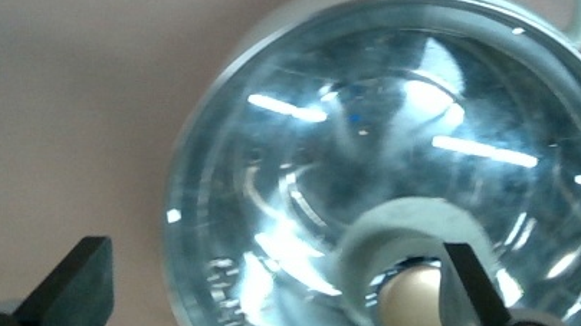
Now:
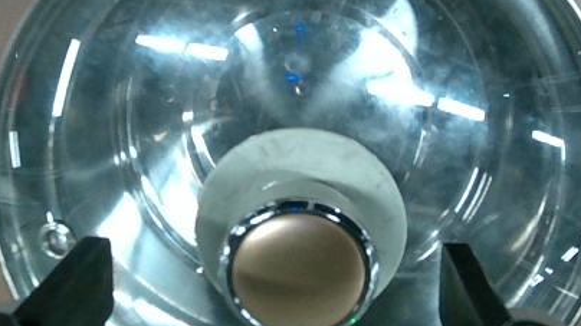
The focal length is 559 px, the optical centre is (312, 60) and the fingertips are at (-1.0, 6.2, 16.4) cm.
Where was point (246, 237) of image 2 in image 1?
[387, 284]
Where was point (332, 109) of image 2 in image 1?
[403, 158]
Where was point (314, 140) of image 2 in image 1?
[430, 206]
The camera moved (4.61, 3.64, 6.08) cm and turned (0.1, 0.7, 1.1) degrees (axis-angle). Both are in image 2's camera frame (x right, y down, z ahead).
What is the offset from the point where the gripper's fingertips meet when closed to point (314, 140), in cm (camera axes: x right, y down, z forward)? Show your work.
In image 1: (430, 206)
Lens distortion: small
Without the rotation = (430, 206) rotated by (-0.1, -0.7, -1.1) degrees = (426, 204)
Shift in x = 426 - 314 = 112 px
Pixels from centre = 426 - 312 = 114 px
Depth = (focal length · move right - pixels from centre · move ahead) / shift = (559 · 4.61 - 114 · 6.08) / 112 = (2576.99 - 693.12) / 112 = 1883.87 / 112 = 16.8 cm
Right of the camera = (x - centre x) · depth / focal length = (314 - 312) · 16.8 / 559 = 0.1 cm
Down from the camera = (y - centre y) · depth / focal length = (140 - 60) · 16.8 / 559 = 2.4 cm
From the fingertips = (right, down, depth) - fingertips = (0.1, 2.4, 16.8) - (-1.0, 6.2, 16.4) = (1.1, -3.8, 0.4) cm
Between the fingers? no
